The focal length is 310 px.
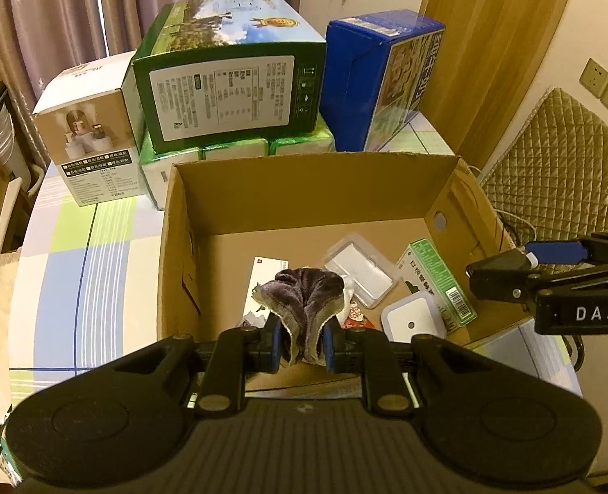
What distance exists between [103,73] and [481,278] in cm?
45.0

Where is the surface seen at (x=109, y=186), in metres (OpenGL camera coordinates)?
(-0.284, 0.087, -0.374)

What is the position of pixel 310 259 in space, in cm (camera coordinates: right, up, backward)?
(0.8, -1.6, -38.3)

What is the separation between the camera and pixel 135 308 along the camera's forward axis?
0.32 metres

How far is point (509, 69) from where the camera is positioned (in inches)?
23.45

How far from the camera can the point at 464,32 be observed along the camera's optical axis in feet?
1.59

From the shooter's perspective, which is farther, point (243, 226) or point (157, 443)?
point (243, 226)

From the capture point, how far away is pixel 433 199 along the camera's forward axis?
0.40 meters

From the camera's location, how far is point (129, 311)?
12.60 inches

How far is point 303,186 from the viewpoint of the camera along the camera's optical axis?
1.103ft

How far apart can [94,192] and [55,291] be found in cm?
15.7

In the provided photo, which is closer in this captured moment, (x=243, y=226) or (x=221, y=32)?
(x=221, y=32)

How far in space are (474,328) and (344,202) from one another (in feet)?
0.74

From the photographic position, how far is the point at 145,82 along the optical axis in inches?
9.71

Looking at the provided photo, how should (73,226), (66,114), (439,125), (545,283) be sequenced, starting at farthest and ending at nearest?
(439,125)
(73,226)
(66,114)
(545,283)

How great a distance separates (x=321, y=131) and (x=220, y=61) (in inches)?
6.62

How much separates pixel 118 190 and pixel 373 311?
393mm

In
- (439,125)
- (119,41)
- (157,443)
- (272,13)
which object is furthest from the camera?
(119,41)

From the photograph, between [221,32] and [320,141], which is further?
[320,141]

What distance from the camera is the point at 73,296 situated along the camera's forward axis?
314 millimetres

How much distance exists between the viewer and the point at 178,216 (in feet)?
0.87

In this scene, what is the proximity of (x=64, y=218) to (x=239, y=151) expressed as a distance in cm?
30.7

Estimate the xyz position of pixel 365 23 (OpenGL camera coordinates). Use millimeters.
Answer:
(82, 297, -322)
